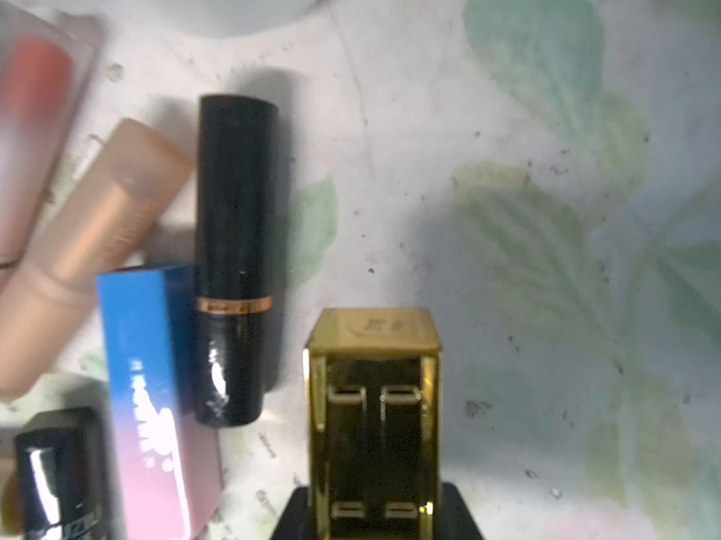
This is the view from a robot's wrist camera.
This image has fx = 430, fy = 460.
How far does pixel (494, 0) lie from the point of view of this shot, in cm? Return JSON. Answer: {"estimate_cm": 11.2}
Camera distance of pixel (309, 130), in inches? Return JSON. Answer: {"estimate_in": 4.8}
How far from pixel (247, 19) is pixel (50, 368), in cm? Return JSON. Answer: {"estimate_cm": 12.0}
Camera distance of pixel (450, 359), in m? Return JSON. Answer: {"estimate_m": 0.125}
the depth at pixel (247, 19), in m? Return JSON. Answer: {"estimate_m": 0.120}
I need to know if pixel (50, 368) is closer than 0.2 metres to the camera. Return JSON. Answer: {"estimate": true}
